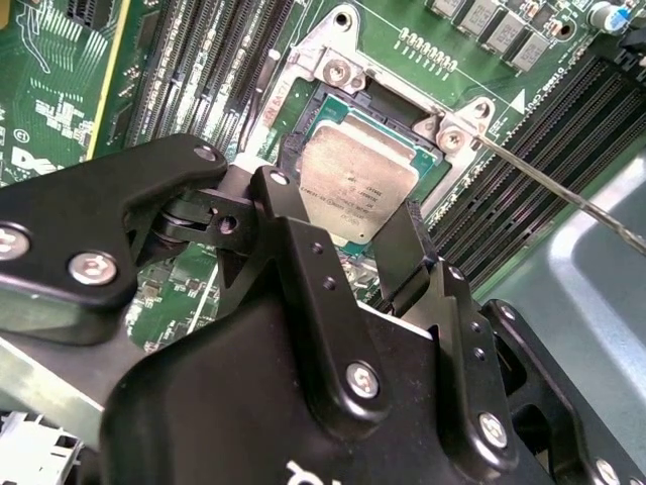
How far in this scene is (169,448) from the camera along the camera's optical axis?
1.99 inches

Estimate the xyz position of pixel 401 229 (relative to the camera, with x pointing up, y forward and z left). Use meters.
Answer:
(0.004, 0.146, -0.029)

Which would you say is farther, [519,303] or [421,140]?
[519,303]

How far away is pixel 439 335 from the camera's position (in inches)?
3.88

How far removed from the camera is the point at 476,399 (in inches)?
3.05

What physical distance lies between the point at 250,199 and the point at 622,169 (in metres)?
0.142

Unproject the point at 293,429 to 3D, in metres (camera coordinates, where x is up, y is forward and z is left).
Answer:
(-0.029, 0.061, 0.004)

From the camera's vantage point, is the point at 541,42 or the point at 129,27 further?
the point at 541,42

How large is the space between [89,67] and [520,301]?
18.6 centimetres

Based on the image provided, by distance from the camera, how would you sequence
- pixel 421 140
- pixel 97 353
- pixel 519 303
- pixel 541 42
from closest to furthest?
1. pixel 97 353
2. pixel 541 42
3. pixel 421 140
4. pixel 519 303

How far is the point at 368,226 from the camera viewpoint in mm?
157

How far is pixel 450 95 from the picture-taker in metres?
0.134

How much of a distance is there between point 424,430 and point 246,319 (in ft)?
0.126

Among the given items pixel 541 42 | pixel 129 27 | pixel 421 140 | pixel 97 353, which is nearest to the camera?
pixel 97 353

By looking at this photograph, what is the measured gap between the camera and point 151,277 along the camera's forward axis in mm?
182

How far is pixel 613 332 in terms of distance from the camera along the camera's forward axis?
0.134 m

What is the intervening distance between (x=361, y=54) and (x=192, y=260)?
10.9 centimetres

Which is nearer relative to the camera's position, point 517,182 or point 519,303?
point 517,182

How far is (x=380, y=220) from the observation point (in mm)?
155

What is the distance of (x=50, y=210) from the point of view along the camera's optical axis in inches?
2.70

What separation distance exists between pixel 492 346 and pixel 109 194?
93 millimetres

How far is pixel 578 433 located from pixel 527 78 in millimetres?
107

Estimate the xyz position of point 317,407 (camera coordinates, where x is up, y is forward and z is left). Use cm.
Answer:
(-2.7, 6.4, 0.1)
